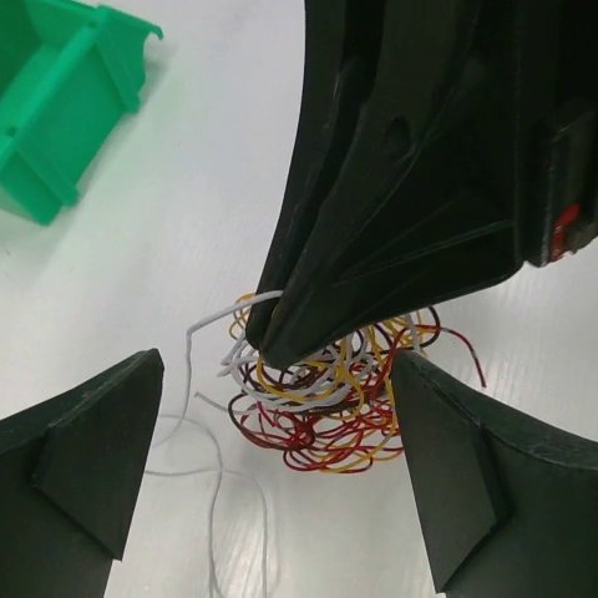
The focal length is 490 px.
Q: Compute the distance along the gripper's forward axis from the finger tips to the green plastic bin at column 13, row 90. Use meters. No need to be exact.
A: Approx. 0.30 m
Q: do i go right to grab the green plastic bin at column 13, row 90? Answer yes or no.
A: No
